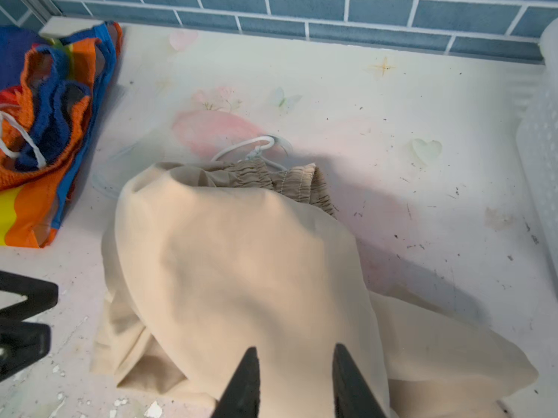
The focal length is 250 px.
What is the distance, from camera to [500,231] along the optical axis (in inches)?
9.81

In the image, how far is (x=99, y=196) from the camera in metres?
0.350

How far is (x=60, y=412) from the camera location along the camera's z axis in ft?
0.854

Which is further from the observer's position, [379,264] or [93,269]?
[93,269]

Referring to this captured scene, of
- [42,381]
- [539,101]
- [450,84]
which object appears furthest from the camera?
[450,84]

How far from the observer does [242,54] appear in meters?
0.410

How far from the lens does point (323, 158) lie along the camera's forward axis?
1.036ft

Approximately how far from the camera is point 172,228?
0.549ft

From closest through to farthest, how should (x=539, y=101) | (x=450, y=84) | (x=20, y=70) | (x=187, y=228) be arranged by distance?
(x=187, y=228) < (x=539, y=101) < (x=450, y=84) < (x=20, y=70)

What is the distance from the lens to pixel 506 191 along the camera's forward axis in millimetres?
262

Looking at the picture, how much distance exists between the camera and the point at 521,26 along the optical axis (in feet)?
1.019

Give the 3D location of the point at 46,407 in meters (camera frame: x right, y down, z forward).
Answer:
(-0.234, 0.187, 0.264)

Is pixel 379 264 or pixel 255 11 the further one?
pixel 255 11

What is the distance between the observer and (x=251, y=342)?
0.149 meters

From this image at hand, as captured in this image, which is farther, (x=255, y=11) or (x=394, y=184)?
(x=255, y=11)

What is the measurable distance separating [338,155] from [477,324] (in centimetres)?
21.4

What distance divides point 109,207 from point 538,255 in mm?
488

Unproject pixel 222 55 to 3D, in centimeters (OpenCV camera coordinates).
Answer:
(-9.0, -23.3, 41.7)

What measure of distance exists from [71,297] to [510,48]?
25.12 inches

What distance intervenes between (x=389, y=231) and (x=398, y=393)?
13.8cm

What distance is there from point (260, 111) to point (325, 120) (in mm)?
94

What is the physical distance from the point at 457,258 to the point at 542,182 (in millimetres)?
105

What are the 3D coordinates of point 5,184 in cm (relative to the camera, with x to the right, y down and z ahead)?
(-35.3, -3.0, 34.6)
